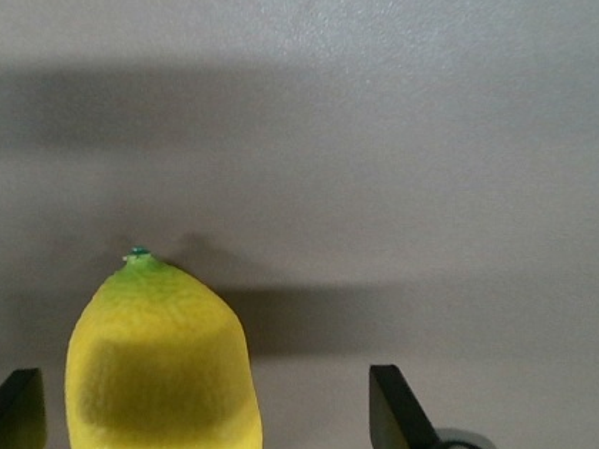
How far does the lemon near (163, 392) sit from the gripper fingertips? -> 15 mm.
